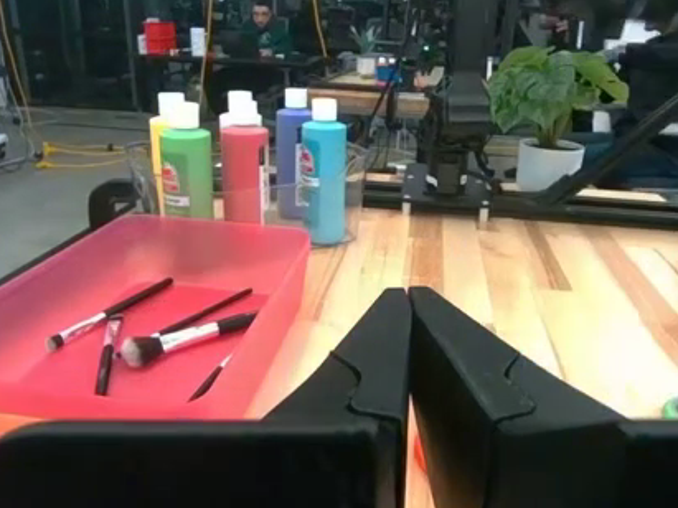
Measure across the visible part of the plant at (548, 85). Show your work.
Physical span ~ 12.5 cm
Endpoints: (524, 47), (570, 118)
Span in pixels = sqrt((570 - 524)**2 + (118 - 47)**2) = 85 px
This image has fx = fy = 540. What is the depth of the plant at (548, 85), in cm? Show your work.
Depth = focal length * physical span / span in pixels = 540 * 12.5 / 85 = 79.4 cm
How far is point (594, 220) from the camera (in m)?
0.762
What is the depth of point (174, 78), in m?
4.454
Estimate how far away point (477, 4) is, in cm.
65.7
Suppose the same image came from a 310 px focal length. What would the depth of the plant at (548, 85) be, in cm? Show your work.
Depth = focal length * physical span / span in pixels = 310 * 12.5 / 85 = 45.6 cm
